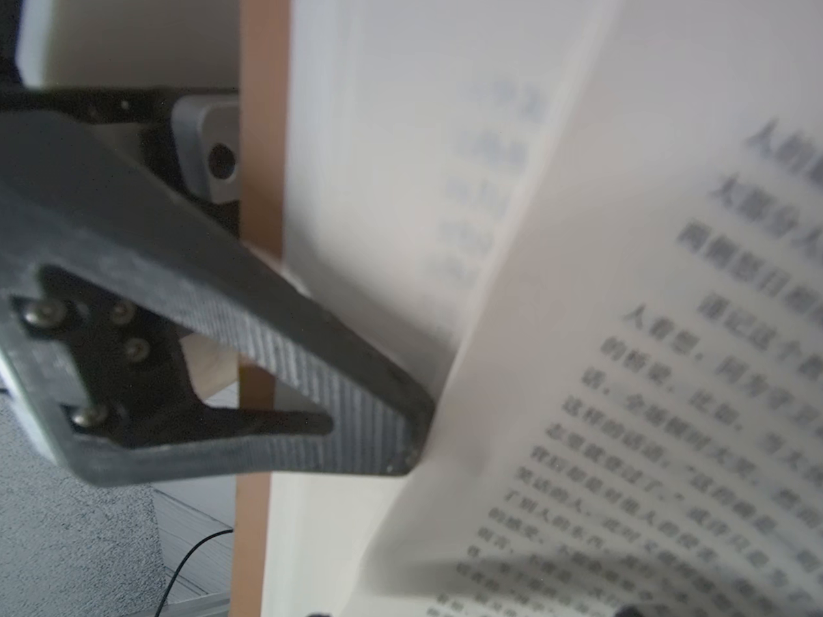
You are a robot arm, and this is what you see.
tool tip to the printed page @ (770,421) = 7 centimetres
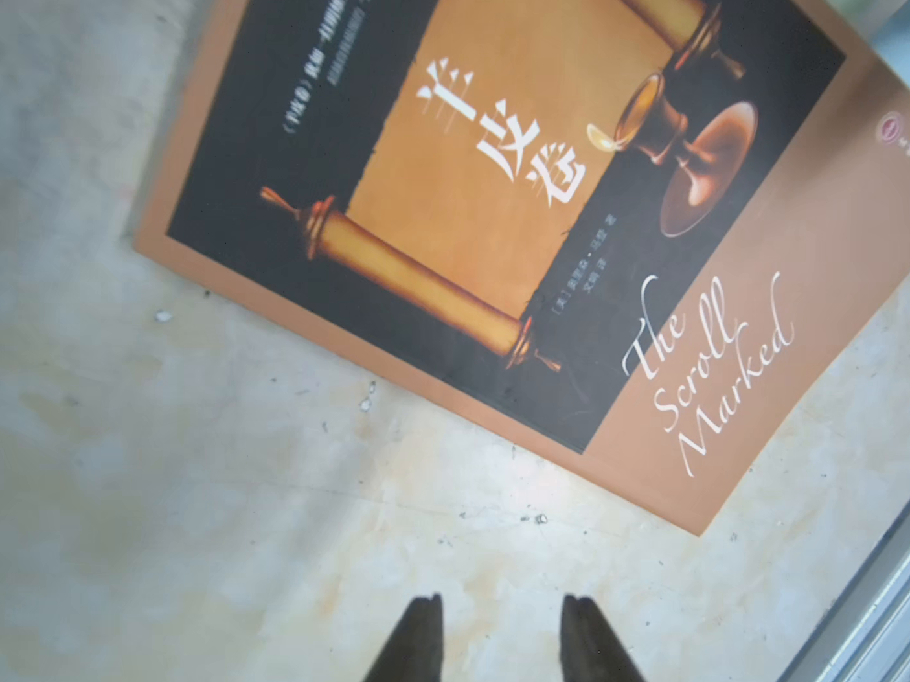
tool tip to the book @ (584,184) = 11 centimetres
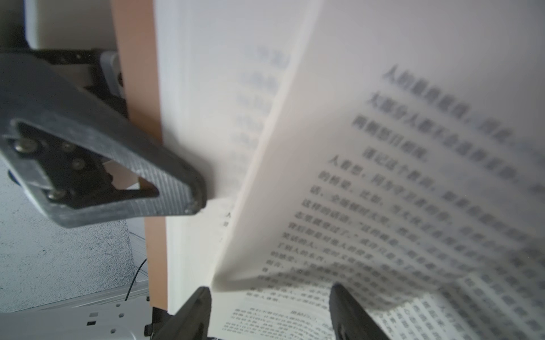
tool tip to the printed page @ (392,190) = 7 centimetres
